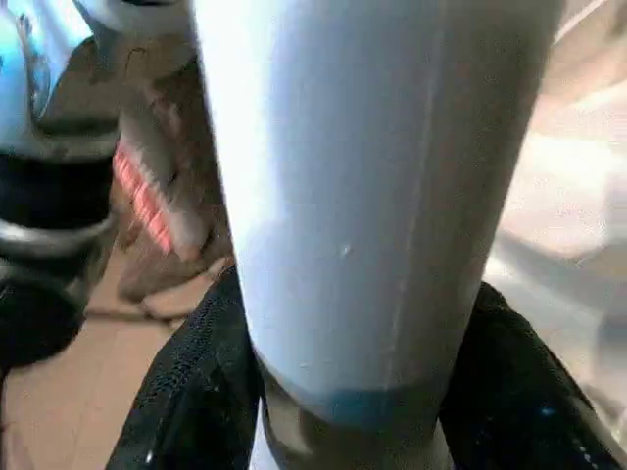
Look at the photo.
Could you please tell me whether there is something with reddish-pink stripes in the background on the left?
Yes, there is a blurry item with reddish-pink stripes on the left.
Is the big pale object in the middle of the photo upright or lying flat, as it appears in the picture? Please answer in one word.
Upright
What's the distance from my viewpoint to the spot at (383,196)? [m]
0.048
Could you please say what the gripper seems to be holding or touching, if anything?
The black gripper fingers appear to be on either side of a smooth, pale grey-white object that narrows towards the bottom.
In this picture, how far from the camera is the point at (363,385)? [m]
0.066
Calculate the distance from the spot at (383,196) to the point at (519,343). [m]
0.042
